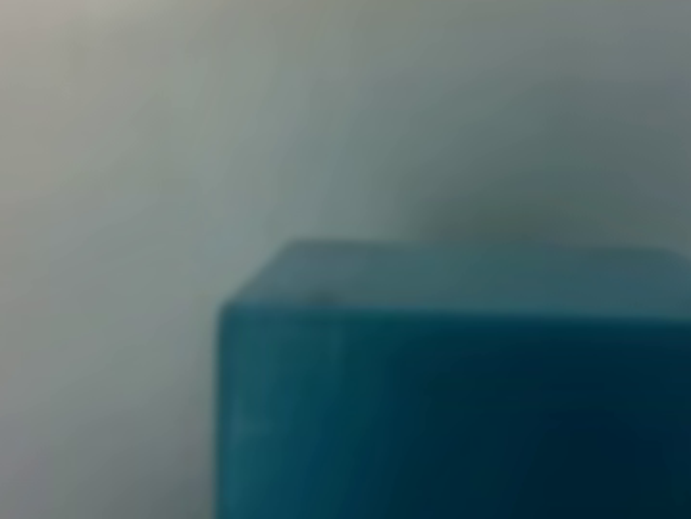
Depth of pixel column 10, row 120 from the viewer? 20.6 cm
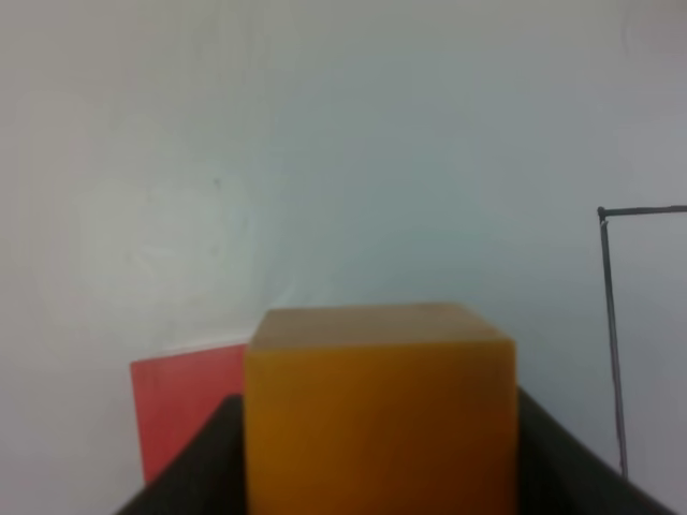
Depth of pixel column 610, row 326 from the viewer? 25.0 cm
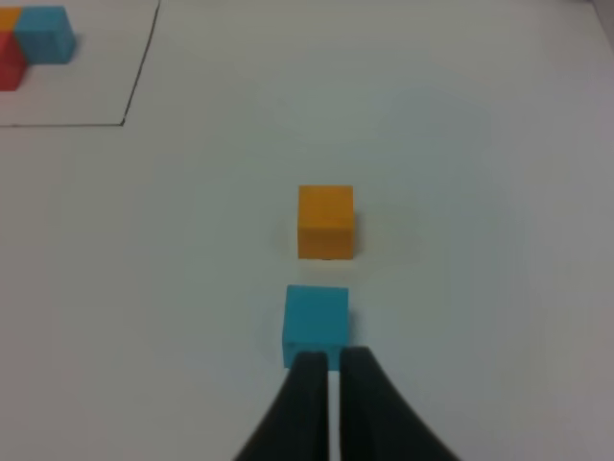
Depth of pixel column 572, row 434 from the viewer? 36.1 cm
